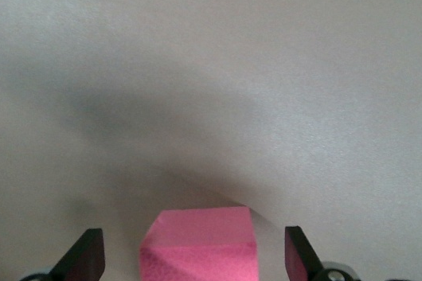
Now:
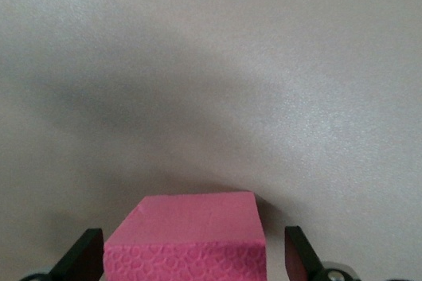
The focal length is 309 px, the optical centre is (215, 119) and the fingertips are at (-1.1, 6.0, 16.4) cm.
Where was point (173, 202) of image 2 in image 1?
[186, 215]
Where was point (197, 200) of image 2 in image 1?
[204, 213]
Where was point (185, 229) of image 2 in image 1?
[197, 235]
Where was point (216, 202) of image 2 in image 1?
[220, 215]
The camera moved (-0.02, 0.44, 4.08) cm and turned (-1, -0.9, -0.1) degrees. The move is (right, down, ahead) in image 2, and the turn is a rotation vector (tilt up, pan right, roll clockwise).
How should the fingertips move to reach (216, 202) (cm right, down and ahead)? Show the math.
In image 1: (220, 215)
Lens distortion: small
With the camera's turn undone = (220, 215) rotated by (1, 0.9, 0.1) degrees = (225, 209)
Shift in x = 225 − 216 = 9 px, too small to triangulate
Depth by eye ≈ 15.4 cm
Right of the camera = (x − centre x) × depth ÷ focal length = (216 − 215) × 15.4 ÷ 309 = 0.0 cm
Down from the camera = (y − centre y) × depth ÷ focal length = (202 − 119) × 15.4 ÷ 309 = 4.1 cm
Offset = (right, down, depth) − fingertips = (0.0, 4.1, 15.4) − (-1.1, 6.0, 16.4) = (1.1, -1.9, -1.0) cm
If I closed now, would that point be between the fingertips? no
